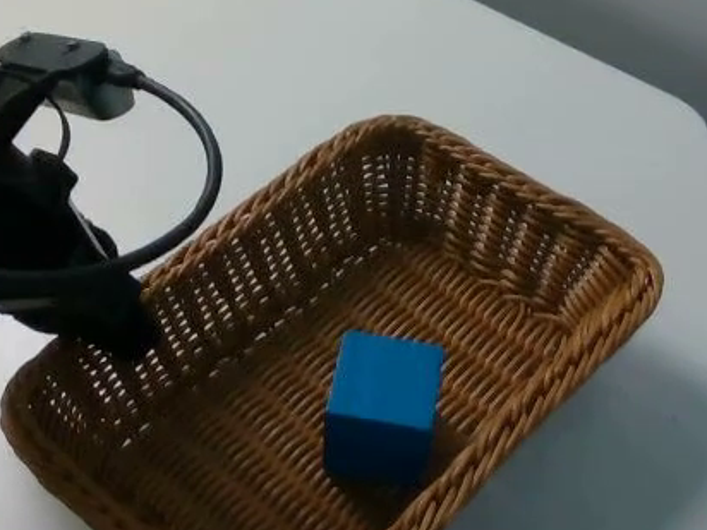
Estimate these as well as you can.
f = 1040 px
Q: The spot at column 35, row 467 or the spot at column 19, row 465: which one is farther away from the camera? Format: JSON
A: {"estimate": "spot at column 19, row 465"}
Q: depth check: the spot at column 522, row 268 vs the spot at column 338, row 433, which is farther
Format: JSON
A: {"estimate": "spot at column 522, row 268"}
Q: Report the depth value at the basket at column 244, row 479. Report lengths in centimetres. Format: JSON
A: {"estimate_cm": 51.3}
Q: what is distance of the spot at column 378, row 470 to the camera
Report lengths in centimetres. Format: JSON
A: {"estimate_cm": 50.3}
